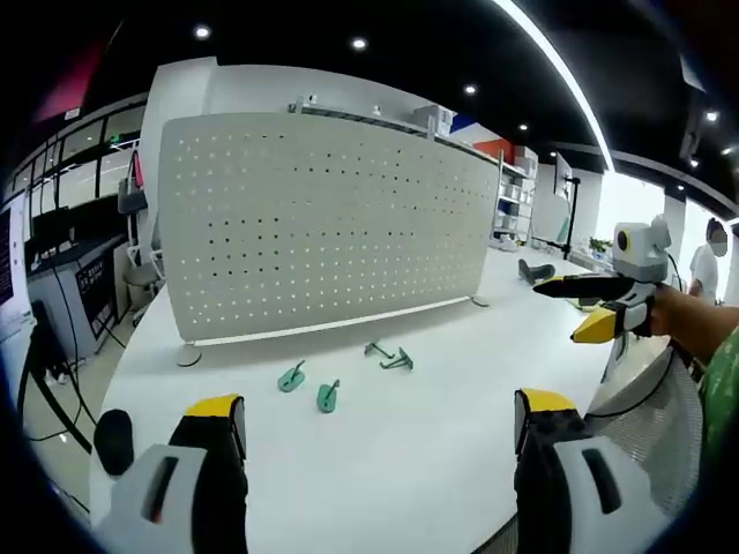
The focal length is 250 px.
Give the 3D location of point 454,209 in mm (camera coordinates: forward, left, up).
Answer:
(504, -173, 162)

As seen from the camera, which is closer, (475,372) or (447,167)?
(475,372)

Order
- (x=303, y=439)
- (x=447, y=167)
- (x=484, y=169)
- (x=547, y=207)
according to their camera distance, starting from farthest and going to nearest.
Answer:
(x=547, y=207) → (x=484, y=169) → (x=447, y=167) → (x=303, y=439)

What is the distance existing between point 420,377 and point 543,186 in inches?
230.30

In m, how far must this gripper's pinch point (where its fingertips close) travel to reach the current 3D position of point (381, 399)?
0.205

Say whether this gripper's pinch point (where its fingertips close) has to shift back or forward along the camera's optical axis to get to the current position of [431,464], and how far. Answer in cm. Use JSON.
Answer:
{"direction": "forward", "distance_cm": 8.3}

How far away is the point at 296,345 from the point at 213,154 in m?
0.333

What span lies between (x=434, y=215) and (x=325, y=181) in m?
0.241

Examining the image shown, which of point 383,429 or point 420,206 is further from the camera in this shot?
point 420,206

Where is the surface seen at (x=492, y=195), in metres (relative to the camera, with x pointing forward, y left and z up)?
(0.554, -0.302, 0.226)

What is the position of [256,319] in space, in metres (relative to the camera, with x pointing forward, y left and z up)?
(0.378, 0.203, -0.062)

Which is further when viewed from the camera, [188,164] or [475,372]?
[475,372]

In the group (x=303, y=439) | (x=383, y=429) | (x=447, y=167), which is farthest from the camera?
(x=447, y=167)

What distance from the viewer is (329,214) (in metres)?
0.378

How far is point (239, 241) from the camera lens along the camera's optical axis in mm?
322

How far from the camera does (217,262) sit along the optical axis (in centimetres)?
31.4

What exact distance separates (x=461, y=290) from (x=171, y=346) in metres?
0.672

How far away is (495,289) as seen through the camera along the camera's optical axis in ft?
2.451

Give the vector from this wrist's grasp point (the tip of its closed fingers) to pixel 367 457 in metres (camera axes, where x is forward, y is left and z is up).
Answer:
(0.090, 0.006, -0.138)

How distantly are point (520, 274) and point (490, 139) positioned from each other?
4.153m

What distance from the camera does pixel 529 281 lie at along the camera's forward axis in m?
0.829

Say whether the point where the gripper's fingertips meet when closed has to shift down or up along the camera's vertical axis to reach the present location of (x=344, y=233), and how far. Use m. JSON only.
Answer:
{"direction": "up", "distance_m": 0.133}

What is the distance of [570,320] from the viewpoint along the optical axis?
1.836 feet

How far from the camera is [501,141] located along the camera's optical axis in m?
3.794

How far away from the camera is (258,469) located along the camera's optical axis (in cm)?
17.5

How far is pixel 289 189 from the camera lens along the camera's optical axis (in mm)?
331

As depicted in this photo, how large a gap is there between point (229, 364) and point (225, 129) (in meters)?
0.350
